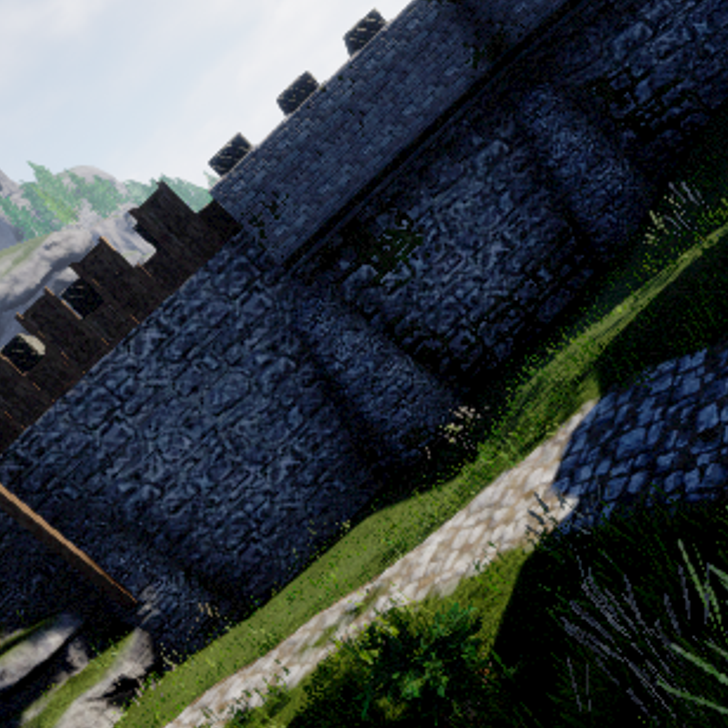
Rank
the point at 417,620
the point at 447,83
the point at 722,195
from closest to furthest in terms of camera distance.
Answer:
the point at 417,620 < the point at 722,195 < the point at 447,83

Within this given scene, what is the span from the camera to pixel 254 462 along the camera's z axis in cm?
2149

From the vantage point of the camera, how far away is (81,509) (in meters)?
21.2

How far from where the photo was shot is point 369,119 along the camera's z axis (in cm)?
1949

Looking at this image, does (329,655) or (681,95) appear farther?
(681,95)

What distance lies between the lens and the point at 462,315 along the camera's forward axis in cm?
2130

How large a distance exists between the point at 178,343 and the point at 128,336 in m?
1.25

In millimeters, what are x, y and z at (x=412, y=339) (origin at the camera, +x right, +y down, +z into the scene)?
(1463, -756, 21292)

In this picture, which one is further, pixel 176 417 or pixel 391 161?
pixel 176 417

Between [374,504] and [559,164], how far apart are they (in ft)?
34.2

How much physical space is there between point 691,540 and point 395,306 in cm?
1438

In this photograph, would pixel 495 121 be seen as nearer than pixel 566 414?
No

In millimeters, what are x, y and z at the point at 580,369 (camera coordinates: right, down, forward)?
(3673, 71, 12398)

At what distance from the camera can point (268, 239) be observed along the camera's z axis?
19.9m

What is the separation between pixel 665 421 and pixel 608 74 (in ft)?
43.4

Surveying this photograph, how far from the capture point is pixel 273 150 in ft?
63.8

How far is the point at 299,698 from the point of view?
1081 cm

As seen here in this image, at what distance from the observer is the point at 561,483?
386 inches

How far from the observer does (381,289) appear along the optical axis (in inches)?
824

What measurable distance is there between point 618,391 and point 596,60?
39.5 feet

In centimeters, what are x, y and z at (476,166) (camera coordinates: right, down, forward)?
(318, -550, 2049)

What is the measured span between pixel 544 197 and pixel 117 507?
1451cm

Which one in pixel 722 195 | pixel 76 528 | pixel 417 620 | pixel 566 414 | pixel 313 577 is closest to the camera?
pixel 417 620
